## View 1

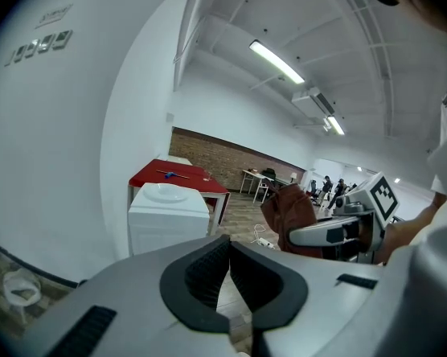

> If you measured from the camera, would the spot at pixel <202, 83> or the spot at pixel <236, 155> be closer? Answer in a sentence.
It's the spot at pixel <202, 83>.
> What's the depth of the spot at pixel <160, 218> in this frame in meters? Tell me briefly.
Somewhere near 0.35m.
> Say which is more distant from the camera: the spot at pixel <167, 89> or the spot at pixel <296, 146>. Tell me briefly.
Looks like the spot at pixel <296, 146>.
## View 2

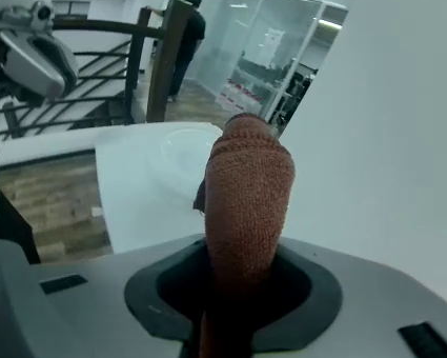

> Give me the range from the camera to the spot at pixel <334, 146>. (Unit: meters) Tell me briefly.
0.33m, roughly.
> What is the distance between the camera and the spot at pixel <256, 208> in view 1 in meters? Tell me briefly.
Looks like 2.76m.
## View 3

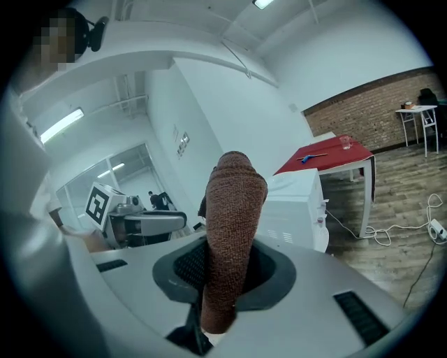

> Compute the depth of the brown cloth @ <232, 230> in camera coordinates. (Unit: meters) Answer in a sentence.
Its depth is about 0.07m.
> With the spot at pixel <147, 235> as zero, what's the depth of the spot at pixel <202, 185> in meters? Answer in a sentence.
I'd say 1.05m.
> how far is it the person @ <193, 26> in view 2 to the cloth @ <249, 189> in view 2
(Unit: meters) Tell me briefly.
Just about 2.41m.
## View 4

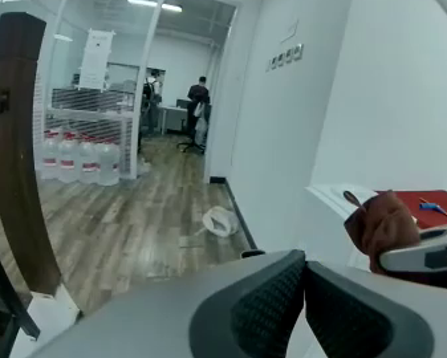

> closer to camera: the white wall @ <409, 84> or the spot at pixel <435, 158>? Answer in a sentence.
The closer one is the white wall @ <409, 84>.
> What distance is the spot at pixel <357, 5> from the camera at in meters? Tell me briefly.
0.54m from the camera.
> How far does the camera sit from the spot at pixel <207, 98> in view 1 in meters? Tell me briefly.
Roughly 2.52m.
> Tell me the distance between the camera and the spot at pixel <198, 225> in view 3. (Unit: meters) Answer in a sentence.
It's 2.33m away.
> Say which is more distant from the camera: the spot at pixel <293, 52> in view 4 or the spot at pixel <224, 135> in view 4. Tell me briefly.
Looks like the spot at pixel <224, 135> in view 4.
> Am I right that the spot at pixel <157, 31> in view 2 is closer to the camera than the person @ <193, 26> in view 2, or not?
Yes
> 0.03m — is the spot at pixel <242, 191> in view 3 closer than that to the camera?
No
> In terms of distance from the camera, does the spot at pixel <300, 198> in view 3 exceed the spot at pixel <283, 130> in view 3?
No
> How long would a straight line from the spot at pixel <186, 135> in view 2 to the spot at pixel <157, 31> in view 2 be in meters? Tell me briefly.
Around 1.18m, point to point.
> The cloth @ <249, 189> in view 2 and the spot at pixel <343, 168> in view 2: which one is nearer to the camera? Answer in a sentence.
The cloth @ <249, 189> in view 2 is nearer the lens.
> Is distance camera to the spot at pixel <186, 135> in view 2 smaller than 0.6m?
Yes
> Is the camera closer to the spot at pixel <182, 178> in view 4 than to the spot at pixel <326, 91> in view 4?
No
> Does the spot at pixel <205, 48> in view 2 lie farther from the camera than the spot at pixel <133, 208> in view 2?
Yes
